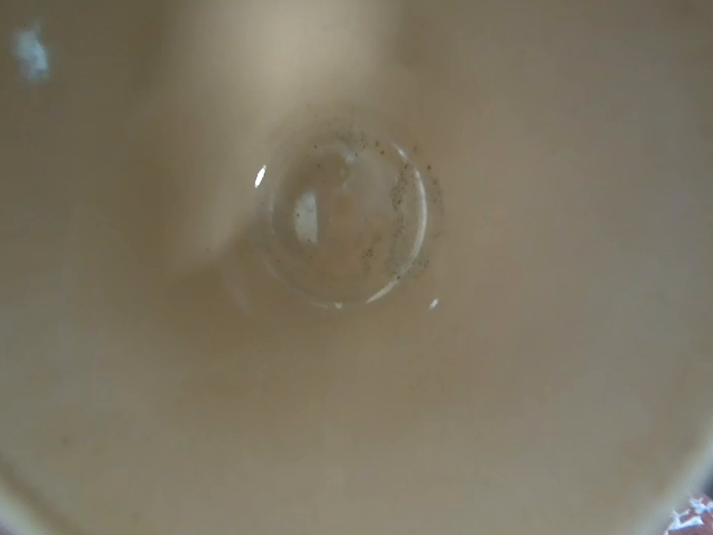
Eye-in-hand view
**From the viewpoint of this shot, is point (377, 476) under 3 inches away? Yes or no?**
Yes.

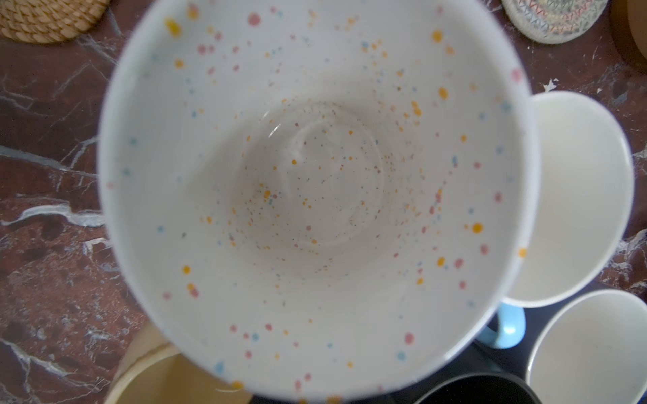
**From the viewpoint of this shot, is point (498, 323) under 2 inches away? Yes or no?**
No.

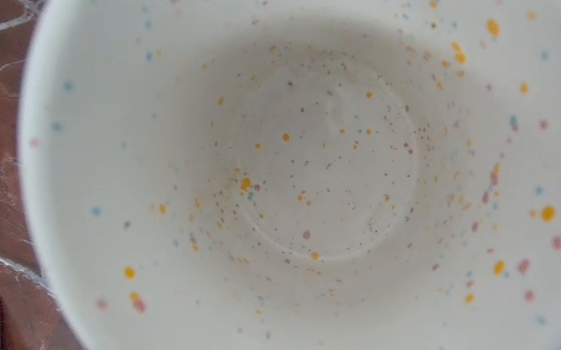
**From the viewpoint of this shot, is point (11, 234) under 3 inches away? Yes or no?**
No.

